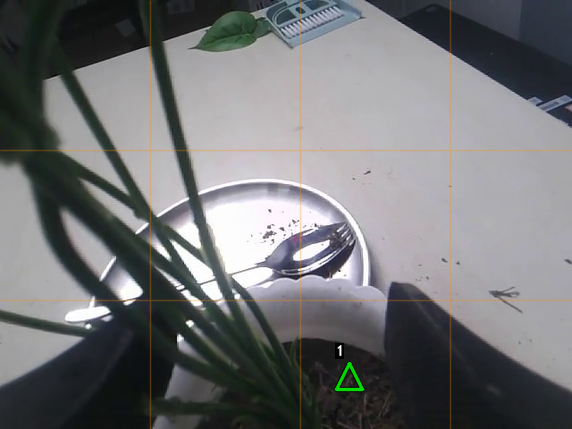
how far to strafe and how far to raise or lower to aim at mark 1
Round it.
The move is 3 cm right and 7 cm down.
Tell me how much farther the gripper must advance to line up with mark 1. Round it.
About 5 cm along the axis.
